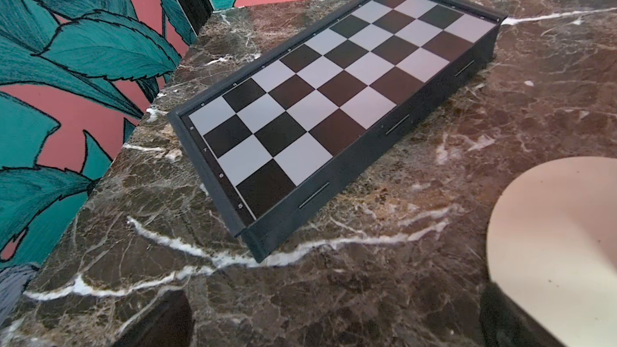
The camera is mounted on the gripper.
[request] How far the fingers are from the chessboard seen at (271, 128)? No need to be exact.
[reply] About 128mm.
